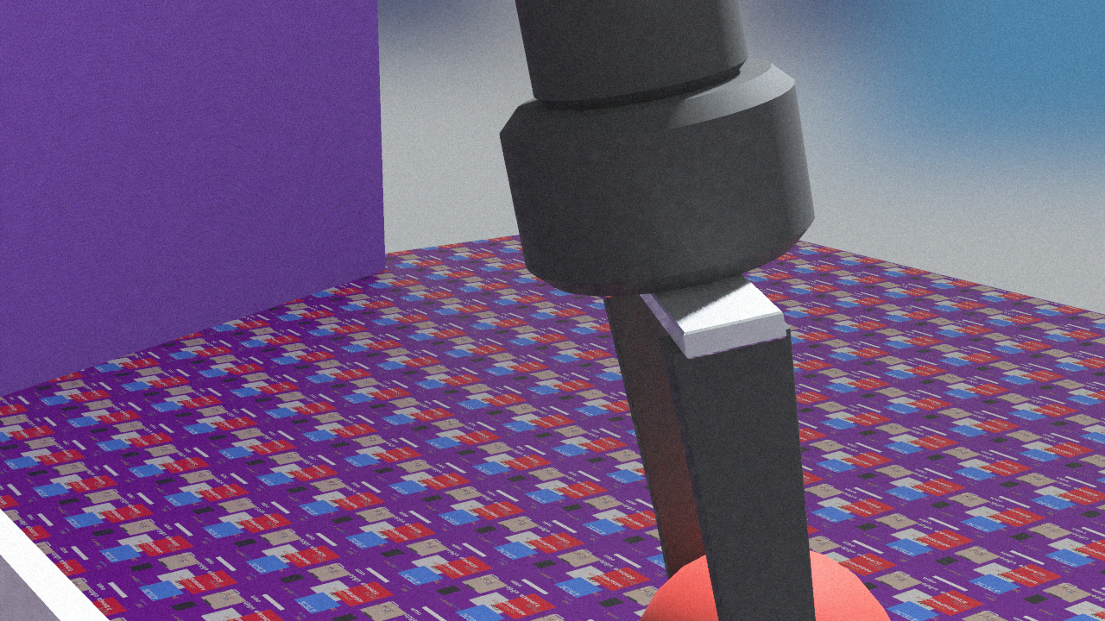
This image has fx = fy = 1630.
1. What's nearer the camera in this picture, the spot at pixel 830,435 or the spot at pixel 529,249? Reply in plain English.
In this photo, of the spot at pixel 830,435 and the spot at pixel 529,249, the one closer to the camera is the spot at pixel 529,249.
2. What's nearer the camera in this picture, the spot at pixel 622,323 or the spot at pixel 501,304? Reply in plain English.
In this photo, of the spot at pixel 622,323 and the spot at pixel 501,304, the one closer to the camera is the spot at pixel 622,323.
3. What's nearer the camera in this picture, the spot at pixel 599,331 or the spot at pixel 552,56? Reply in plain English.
In this photo, of the spot at pixel 599,331 and the spot at pixel 552,56, the one closer to the camera is the spot at pixel 552,56.
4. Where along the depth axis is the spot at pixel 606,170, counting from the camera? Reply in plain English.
Measured from the camera, the spot at pixel 606,170 is 36.2 cm away.
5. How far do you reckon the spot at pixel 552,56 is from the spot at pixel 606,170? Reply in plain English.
The direct distance between the spot at pixel 552,56 and the spot at pixel 606,170 works out to 3.1 cm.
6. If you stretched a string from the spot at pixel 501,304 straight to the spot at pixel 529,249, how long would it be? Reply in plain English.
The 3D distance between the spot at pixel 501,304 and the spot at pixel 529,249 comes to 488.3 cm.
